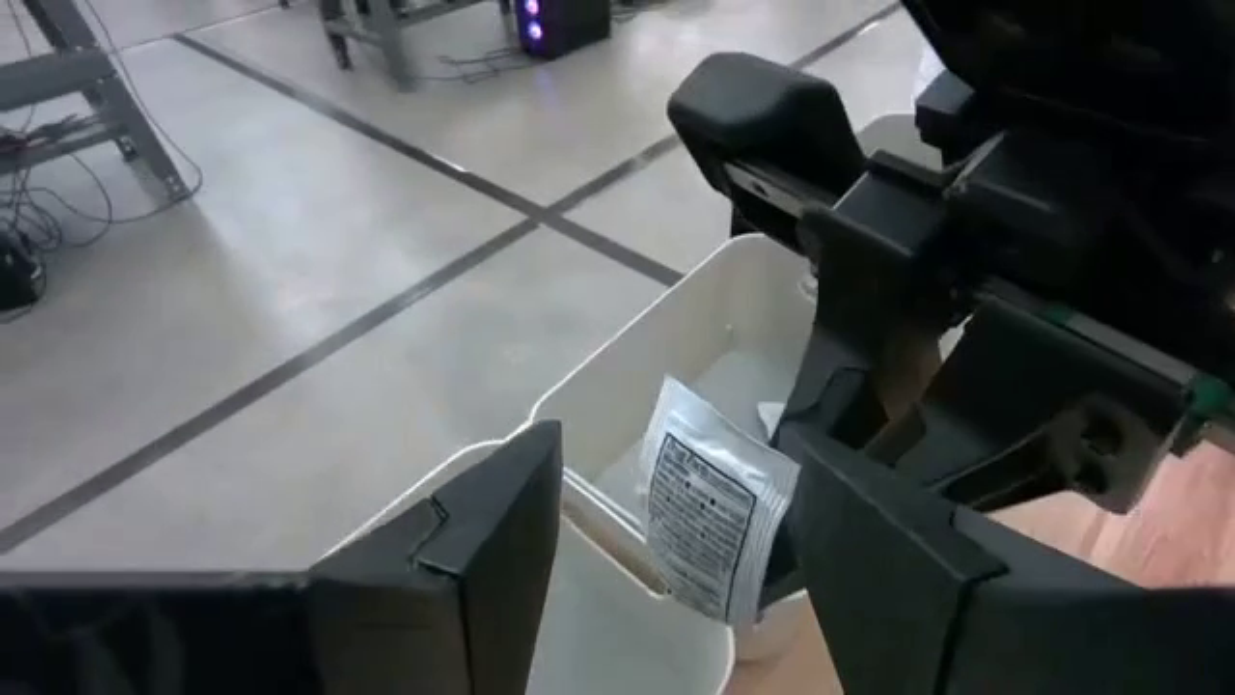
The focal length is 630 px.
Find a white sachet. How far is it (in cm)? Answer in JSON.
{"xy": [705, 506], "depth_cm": 10.9}
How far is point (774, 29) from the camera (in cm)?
344.9
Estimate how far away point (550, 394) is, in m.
0.283
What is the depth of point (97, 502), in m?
1.413
